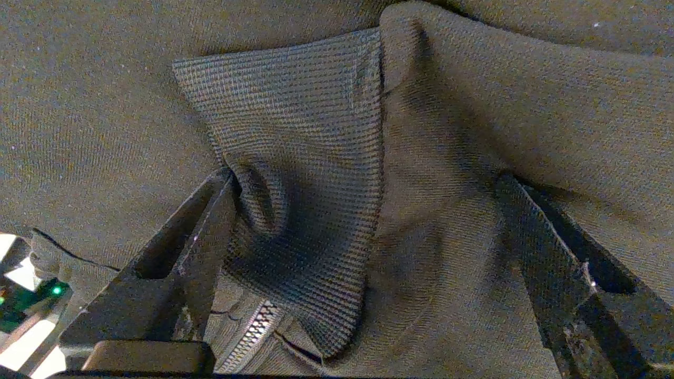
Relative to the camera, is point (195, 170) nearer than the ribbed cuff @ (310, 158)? No
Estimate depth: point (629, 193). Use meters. 0.098 meters, roughly.
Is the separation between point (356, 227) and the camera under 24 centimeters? Yes
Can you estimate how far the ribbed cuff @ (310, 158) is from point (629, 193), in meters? About 0.094 meters apart.
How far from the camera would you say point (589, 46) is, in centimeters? About 8.9 centimeters from the camera.
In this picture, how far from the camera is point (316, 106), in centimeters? It's about 10.1 centimeters away.
